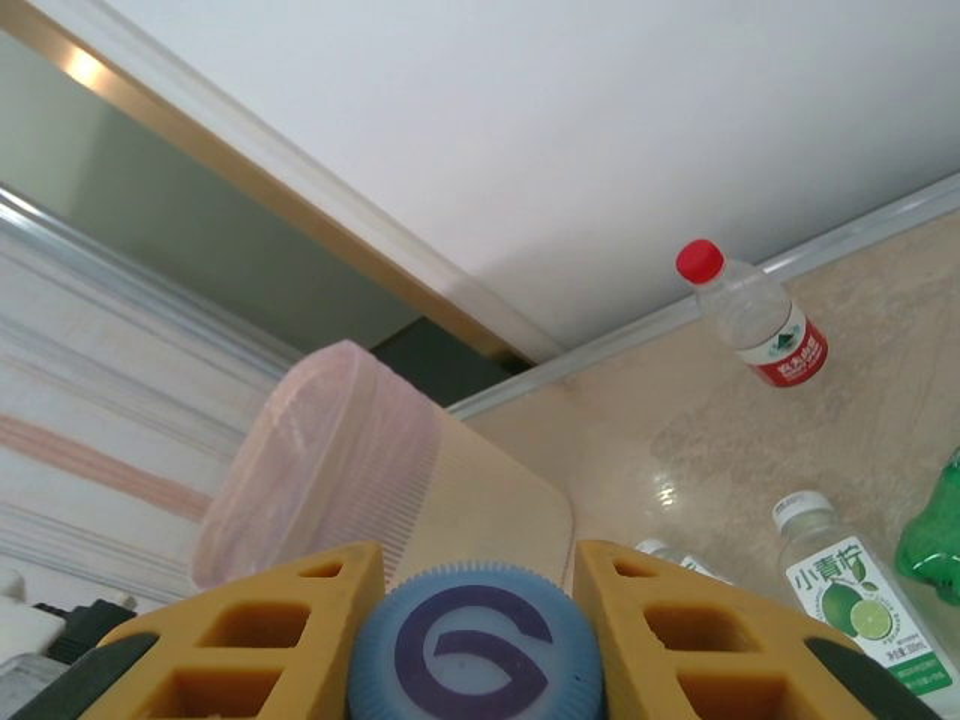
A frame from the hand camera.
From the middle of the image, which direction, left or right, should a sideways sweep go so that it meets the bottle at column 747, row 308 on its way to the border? right
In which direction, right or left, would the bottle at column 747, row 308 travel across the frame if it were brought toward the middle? left
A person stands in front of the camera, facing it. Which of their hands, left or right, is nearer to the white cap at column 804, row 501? left
